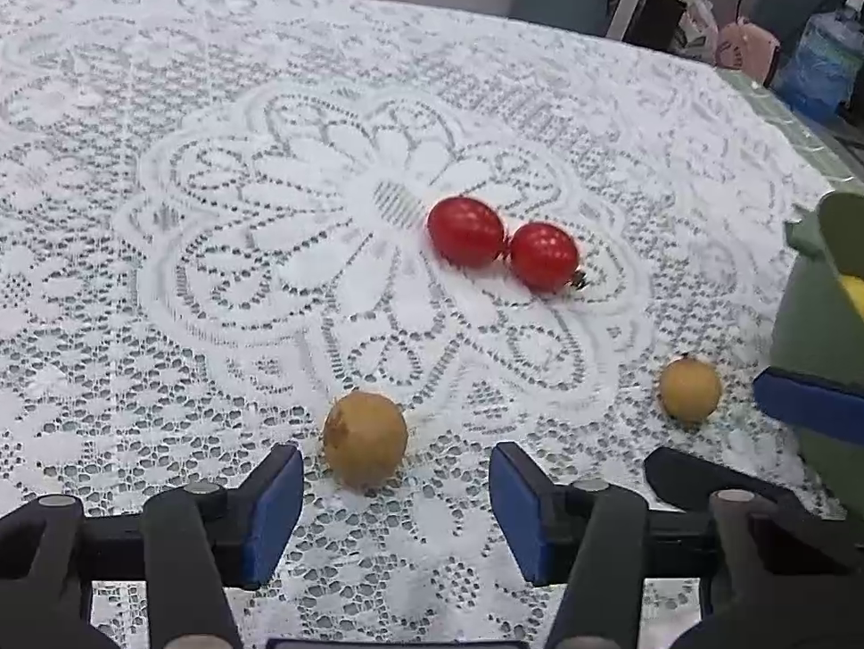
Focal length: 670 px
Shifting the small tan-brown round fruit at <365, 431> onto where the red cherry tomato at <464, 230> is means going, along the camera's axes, 0.039 metres right, 0.069 metres up and 0.087 metres forward.
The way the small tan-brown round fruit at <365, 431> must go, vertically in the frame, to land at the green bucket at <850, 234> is up.
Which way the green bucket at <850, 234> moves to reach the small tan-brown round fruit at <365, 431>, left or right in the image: left.
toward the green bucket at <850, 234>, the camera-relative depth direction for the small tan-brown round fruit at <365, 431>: farther
